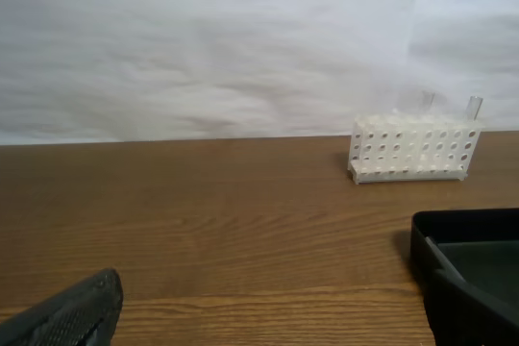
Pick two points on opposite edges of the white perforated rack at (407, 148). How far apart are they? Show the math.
Real span ≈ 18.6 cm
Opposite edges: (351, 142), (478, 138)
Span in pixels = sqrt((478 - 351)^2 + (142 - 138)^2) = 127 px
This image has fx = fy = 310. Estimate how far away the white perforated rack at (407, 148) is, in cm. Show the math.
Distance from the camera = focal length * real span / span in pixels = 310 * 18.6 / 127 = 45.4 cm
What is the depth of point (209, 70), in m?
0.570
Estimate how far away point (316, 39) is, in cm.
55.3
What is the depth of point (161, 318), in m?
0.279
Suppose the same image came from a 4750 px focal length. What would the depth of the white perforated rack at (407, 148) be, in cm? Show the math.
Distance from the camera = focal length * real span / span in pixels = 4750 * 18.6 / 127 = 695.7 cm
